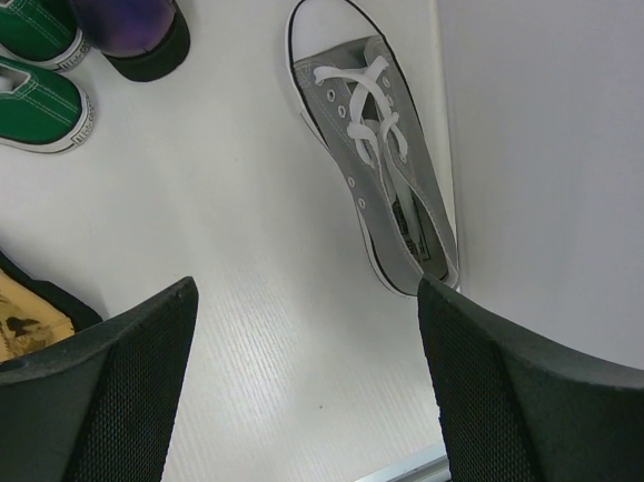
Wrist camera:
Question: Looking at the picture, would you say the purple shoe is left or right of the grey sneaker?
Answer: left

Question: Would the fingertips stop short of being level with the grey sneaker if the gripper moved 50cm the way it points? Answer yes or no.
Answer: No

